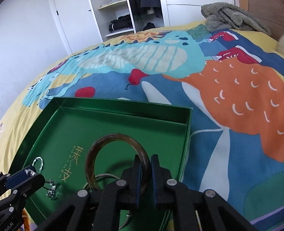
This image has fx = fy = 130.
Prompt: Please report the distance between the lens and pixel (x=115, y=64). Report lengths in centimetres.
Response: I'd estimate 34 centimetres.

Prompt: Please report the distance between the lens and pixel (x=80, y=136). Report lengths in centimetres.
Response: I'd estimate 19 centimetres.

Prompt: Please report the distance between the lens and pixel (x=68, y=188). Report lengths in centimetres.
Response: I'd estimate 13 centimetres.

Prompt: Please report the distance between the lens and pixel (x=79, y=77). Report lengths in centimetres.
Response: I'd estimate 36 centimetres.

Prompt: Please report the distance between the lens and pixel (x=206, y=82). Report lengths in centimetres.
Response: I'd estimate 20 centimetres.

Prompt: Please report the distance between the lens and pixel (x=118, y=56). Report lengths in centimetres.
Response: I'd estimate 39 centimetres.

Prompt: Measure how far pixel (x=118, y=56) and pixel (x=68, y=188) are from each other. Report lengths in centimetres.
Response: They're about 39 centimetres apart.

